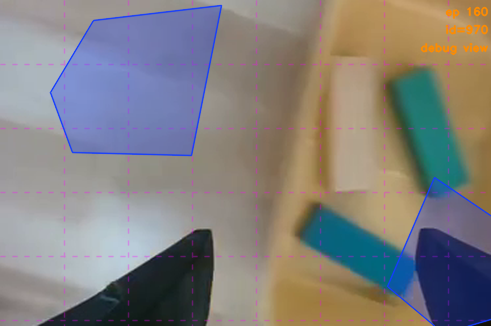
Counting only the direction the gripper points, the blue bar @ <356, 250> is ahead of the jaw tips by 11.4 cm.
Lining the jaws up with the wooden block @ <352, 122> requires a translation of 2.5 cm to the right and 0.3 cm up.
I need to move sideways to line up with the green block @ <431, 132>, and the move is 7.1 cm to the right.
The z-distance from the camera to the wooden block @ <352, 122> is 23.3 cm.
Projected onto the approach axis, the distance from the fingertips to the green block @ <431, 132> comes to 14.0 cm.
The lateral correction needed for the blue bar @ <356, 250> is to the right.
